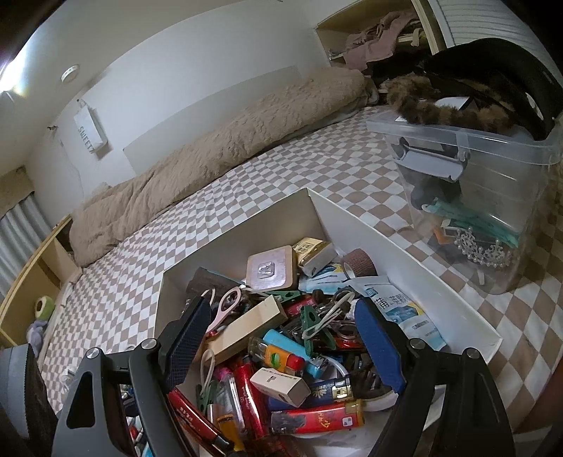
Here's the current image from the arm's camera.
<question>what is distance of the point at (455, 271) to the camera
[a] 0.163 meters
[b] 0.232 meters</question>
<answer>b</answer>
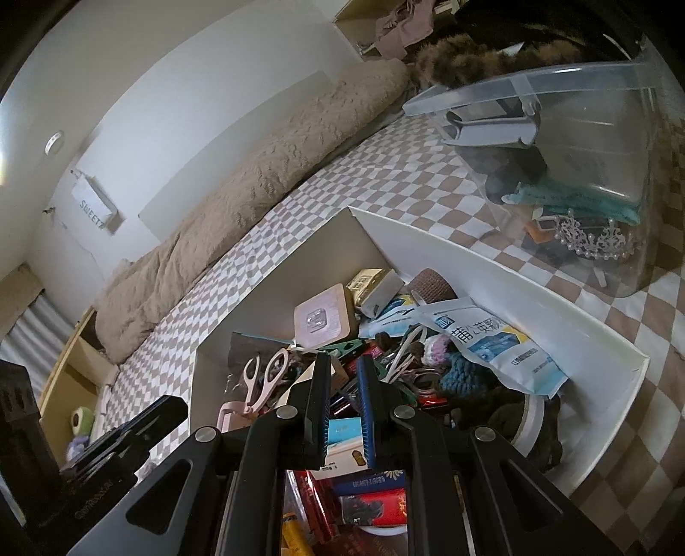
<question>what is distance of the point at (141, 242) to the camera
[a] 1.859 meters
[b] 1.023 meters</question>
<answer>b</answer>
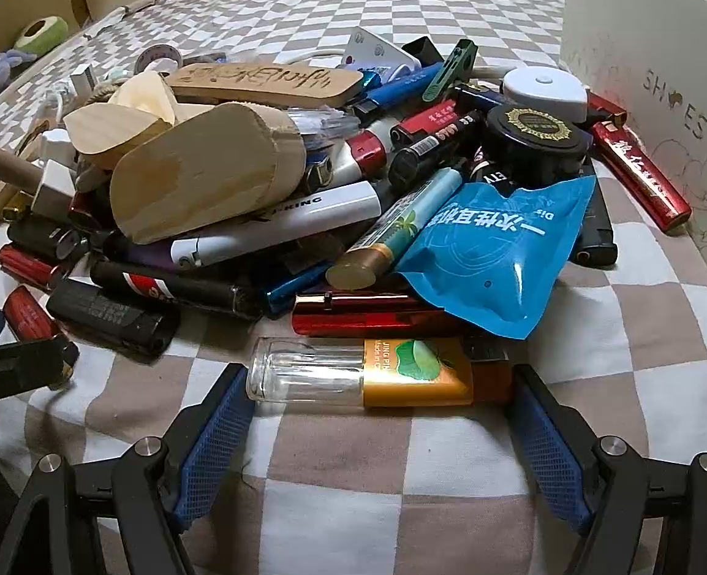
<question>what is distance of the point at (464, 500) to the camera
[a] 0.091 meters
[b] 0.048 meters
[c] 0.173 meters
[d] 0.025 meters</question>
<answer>a</answer>
